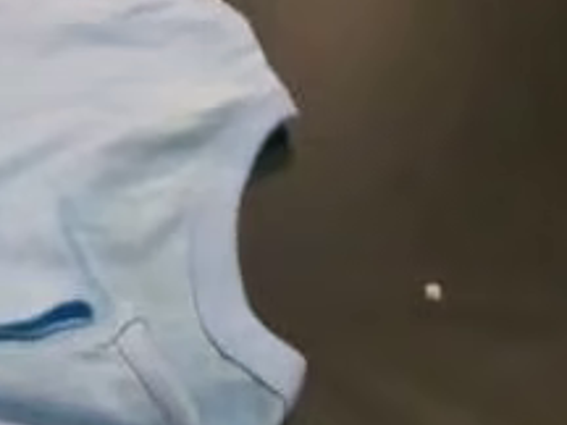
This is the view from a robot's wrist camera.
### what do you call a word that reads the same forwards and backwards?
it's called a palindrome.

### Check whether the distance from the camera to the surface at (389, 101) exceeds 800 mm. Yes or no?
No.

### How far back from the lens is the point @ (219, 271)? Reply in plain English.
It's roughly 284 mm from the lens.

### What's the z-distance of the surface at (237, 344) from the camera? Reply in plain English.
259 mm or so.

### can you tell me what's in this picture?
a pale piece of clothing with a curved, banded edge lies on a dark brown surface, with a tiny white speck off to the right.

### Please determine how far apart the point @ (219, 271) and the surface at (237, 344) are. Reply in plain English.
My estimate is 33 mm.

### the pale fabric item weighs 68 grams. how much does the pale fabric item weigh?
it weighs 68 grams.

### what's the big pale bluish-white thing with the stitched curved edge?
it's a piece of clothing, probably a shirt.

